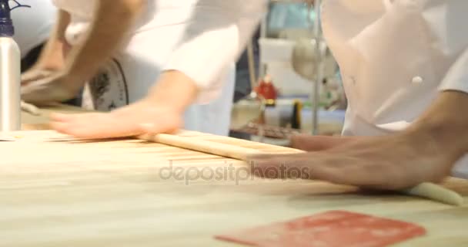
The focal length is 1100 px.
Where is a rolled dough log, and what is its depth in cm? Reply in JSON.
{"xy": [247, 152], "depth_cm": 120.9}
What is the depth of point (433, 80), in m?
1.332
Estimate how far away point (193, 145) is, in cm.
127.3
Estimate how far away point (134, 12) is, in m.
1.758
